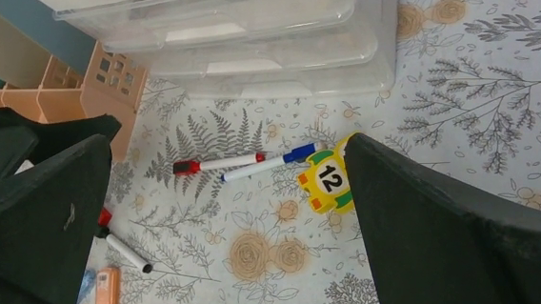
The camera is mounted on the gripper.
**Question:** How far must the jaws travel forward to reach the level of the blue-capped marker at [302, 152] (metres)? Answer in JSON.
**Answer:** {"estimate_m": 0.122}

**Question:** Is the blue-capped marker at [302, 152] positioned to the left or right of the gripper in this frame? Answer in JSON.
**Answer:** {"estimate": "right"}

